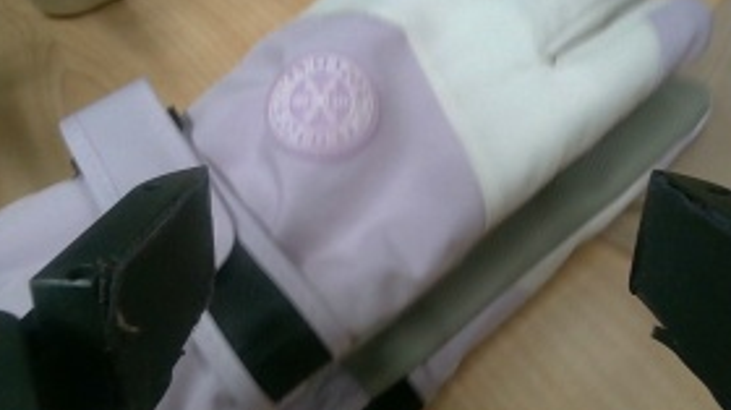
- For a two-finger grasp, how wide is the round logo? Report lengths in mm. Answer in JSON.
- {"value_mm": 28}
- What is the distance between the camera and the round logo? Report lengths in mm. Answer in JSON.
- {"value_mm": 144}
